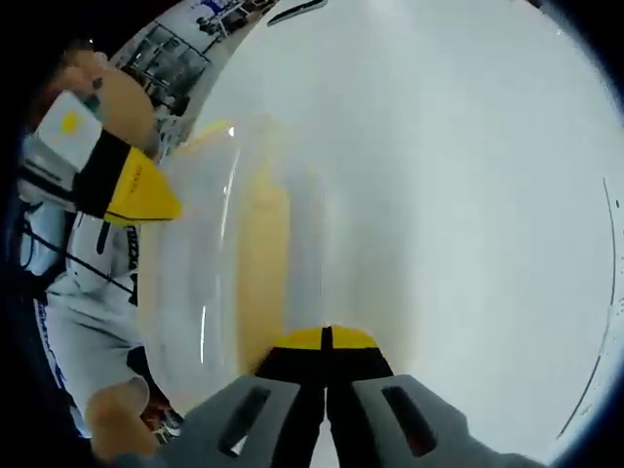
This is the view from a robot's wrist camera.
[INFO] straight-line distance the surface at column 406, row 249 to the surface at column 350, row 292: 0.04m
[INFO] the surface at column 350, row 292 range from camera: 0.13m
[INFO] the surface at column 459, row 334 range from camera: 0.09m
